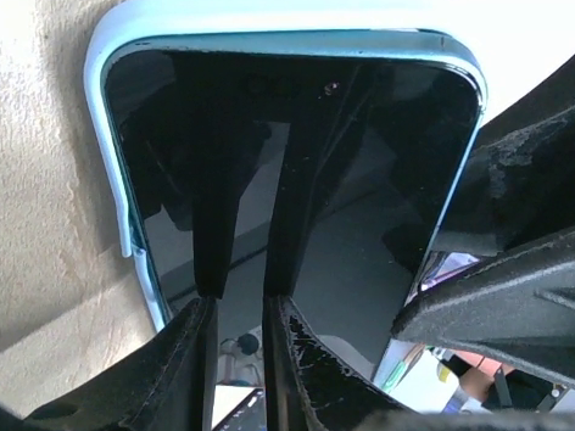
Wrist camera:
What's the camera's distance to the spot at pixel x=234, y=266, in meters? About 0.141 meters
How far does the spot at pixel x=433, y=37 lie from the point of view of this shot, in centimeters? About 10.4 centimeters
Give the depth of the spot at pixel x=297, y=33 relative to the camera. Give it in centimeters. About 10.1 centimeters
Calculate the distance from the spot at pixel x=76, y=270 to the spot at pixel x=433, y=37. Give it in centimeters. About 9.8 centimeters
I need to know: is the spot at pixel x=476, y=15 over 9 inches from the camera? Yes
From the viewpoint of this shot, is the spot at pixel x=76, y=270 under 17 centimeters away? Yes
